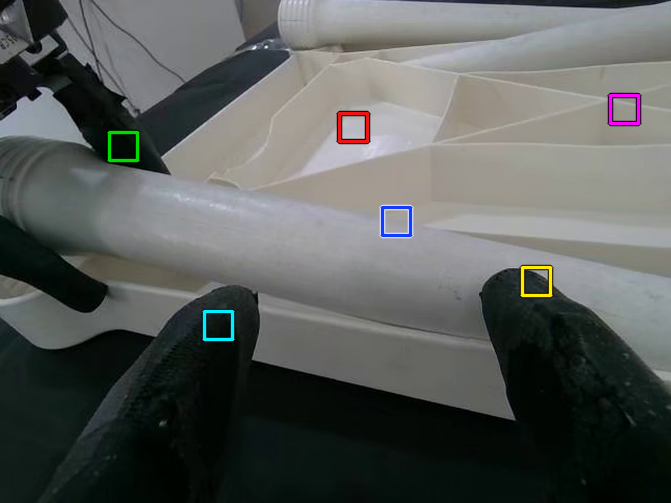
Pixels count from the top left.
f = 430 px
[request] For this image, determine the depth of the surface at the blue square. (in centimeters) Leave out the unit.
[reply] 13.1
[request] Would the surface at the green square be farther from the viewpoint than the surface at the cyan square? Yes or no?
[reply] Yes.
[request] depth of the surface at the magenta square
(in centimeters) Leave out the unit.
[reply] 20.8
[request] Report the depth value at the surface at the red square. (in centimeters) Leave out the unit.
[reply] 31.0
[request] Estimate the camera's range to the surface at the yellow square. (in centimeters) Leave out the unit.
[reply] 8.7
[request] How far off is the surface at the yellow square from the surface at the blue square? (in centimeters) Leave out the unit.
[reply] 5.1
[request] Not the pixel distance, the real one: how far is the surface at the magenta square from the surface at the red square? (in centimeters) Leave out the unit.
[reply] 16.6
